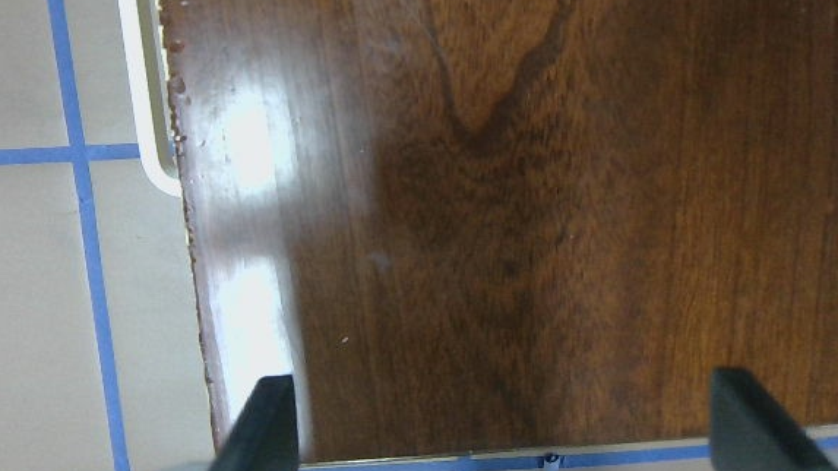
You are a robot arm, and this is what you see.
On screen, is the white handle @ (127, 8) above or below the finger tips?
above
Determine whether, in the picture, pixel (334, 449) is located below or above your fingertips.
below
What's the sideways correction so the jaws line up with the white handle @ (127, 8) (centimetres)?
left 14.3
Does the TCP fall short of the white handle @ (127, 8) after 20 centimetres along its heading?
no
